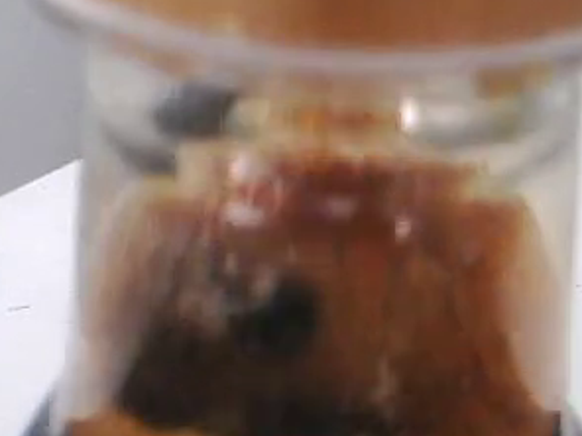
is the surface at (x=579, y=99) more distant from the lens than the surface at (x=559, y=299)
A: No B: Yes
B
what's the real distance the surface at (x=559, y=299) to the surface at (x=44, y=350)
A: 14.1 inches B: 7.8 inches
B
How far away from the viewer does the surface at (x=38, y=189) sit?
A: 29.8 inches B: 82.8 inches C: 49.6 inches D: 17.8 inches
D
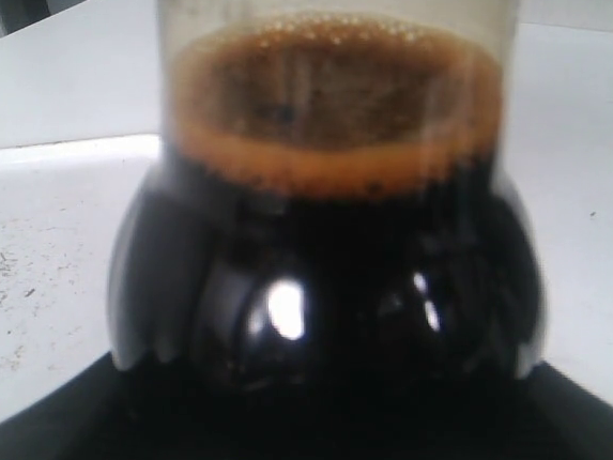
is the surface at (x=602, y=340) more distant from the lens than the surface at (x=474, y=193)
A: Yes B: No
B
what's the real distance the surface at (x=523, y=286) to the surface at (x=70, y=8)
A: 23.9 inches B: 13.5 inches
A
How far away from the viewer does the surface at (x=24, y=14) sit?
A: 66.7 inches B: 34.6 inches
B
